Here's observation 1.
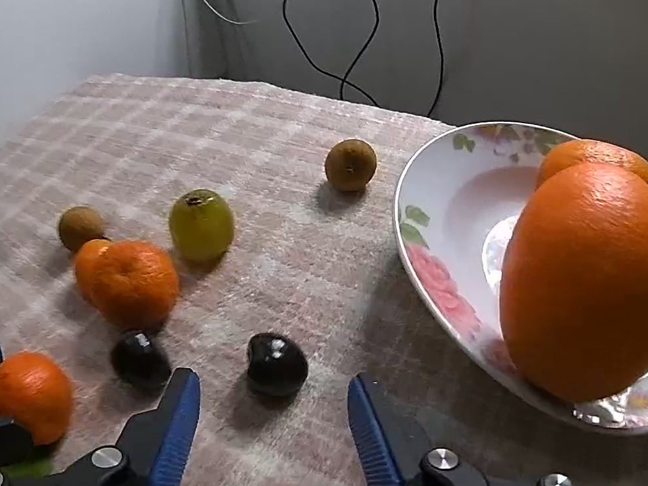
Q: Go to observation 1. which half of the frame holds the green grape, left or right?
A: left
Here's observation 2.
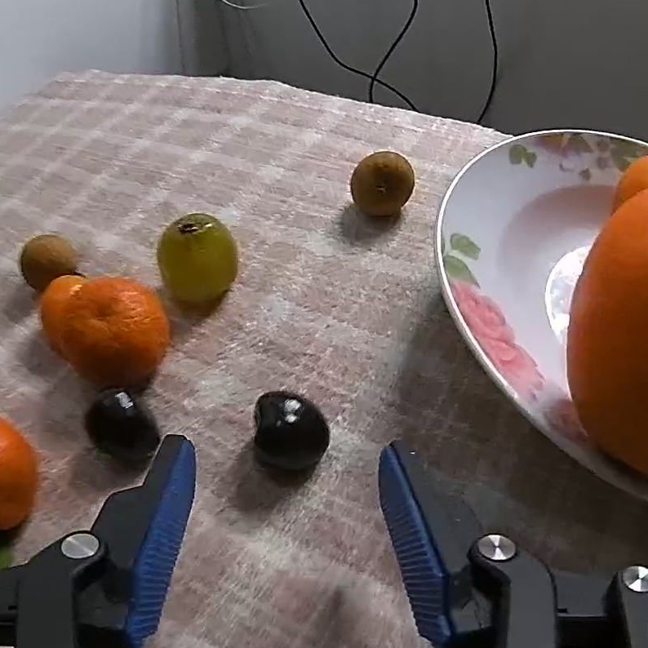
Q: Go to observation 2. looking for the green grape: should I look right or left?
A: left
